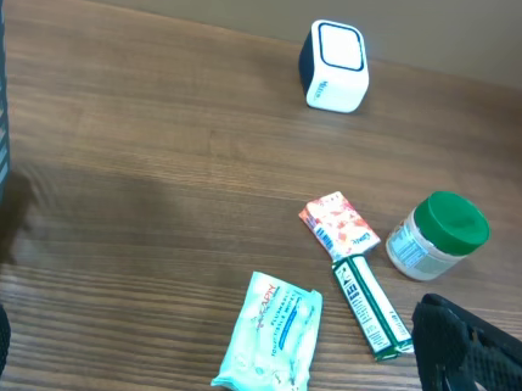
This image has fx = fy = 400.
What distance along the pointing axis separates the jaws from the jar seen at (443, 230), in millimeters? Roughly is fine. Tell me briefly.

Around 244mm forward.

Is the gripper currently to the right of the green packet seen at (386, 333), so that it must move left? Reply YES or NO.

NO

Move the jaws to point at the bag seen at (264, 369): how far each way, in millimeters? Roughly is fine. Tell me briefly.

The move is 40mm to the right and 197mm down.

